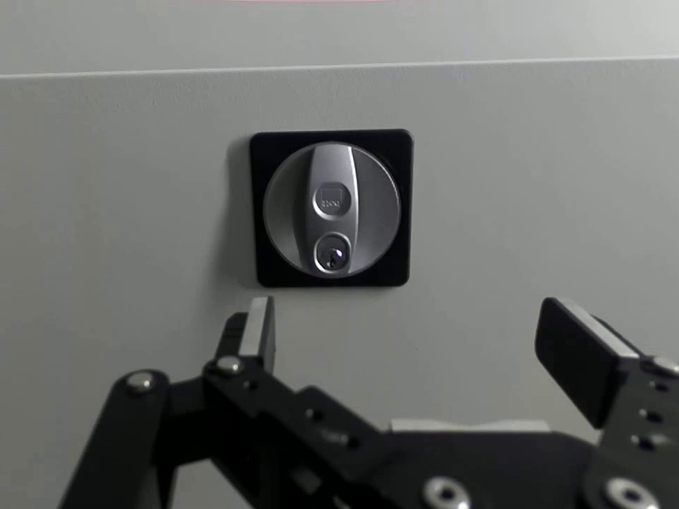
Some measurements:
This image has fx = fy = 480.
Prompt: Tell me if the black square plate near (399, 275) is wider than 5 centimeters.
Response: Yes

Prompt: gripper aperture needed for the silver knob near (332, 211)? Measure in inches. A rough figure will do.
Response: Roughly 3 inches.

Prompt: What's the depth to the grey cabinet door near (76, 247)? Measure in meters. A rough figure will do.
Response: The camera is 0.30 meters from the grey cabinet door near (76, 247).

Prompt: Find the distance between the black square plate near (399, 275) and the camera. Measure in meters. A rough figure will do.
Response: I'd say 0.29 meters.

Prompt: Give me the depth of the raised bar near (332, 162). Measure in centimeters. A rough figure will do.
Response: 27 centimeters or so.

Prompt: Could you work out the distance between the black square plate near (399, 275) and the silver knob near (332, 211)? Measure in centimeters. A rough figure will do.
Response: roughly 6 centimeters

